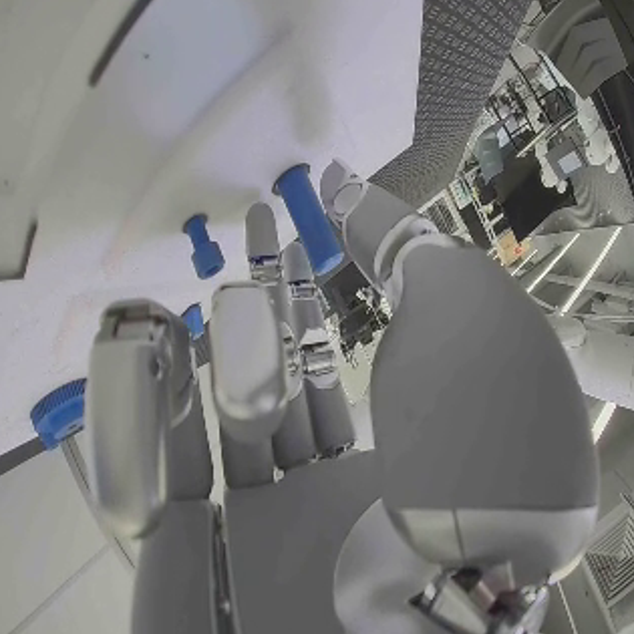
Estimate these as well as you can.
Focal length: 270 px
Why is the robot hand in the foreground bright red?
The robot hand isn't red; it is grey.

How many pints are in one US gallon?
There are 8 pints in one US gallon.

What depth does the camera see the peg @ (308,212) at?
about 12.3 cm

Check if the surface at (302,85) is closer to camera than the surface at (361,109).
yes

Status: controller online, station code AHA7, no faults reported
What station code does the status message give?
The station code is AHA7.

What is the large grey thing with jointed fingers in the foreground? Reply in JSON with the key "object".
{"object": "robotic hand"}

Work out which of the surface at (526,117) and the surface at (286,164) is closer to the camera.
the surface at (286,164)

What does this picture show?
A grey robotic hand is reaching toward a white surface with several blue plastic pieces on it, with a cluttered indoor workspace in the background.

